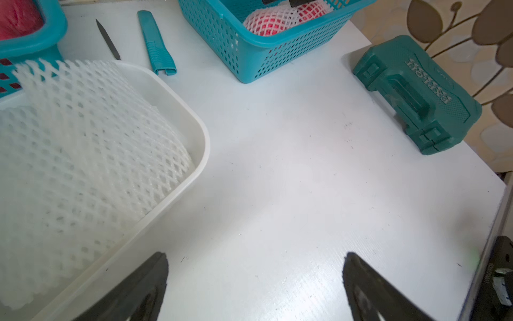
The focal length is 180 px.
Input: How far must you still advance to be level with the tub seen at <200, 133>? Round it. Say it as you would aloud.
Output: Five inches
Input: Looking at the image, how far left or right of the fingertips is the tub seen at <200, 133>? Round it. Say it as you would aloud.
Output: Left: two inches
